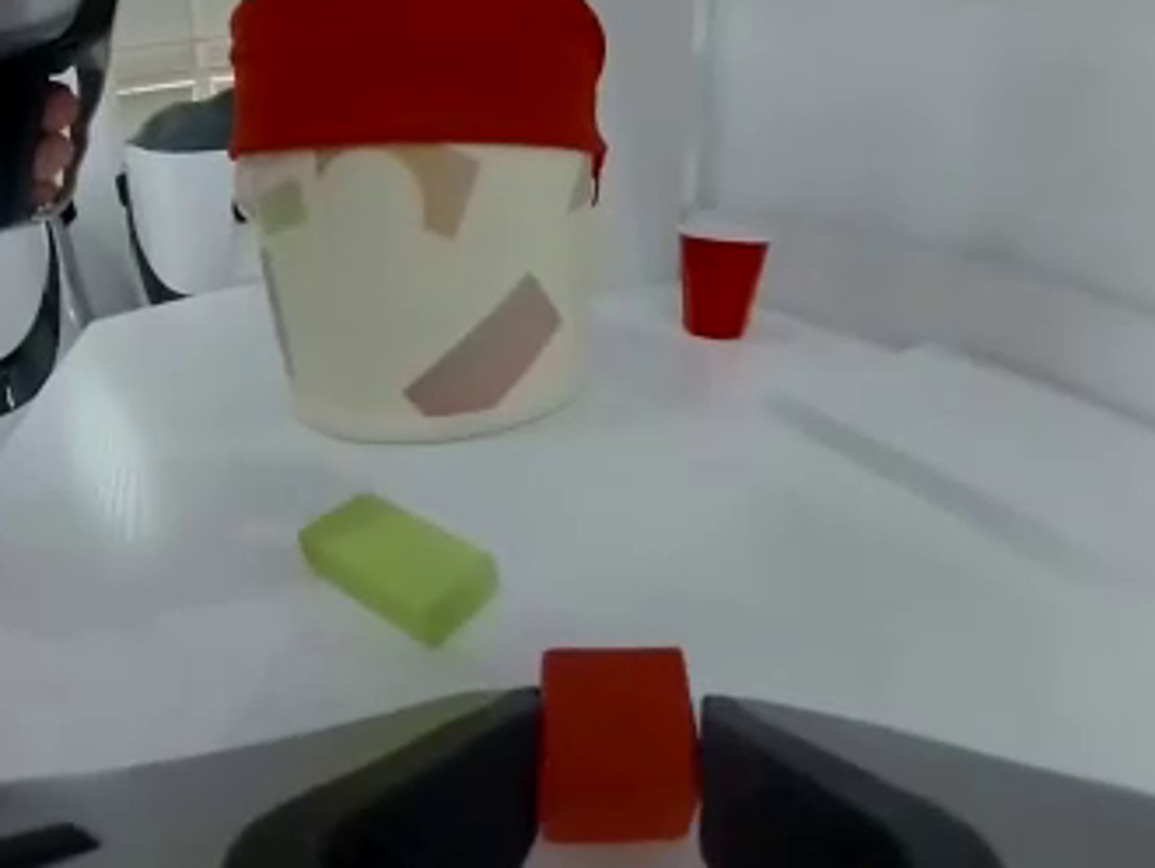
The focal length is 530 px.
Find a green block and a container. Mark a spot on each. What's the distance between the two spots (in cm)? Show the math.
Green block: at (393, 565), depth ≈ 14.6 cm
Container: at (418, 61), depth ≈ 16.6 cm
Difference across the image ≈ 17.6 cm
Depth difference = 16.6 − 14.6 = 2.0 cm
Distance = √(difference across the image² + depth difference²) = √(17.6² + 2.0²) = 17.7 cm
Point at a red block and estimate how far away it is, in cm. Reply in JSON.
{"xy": [614, 743], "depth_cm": 9.5}
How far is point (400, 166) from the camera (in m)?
0.176
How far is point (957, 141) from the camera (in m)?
0.310
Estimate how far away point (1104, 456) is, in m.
0.225
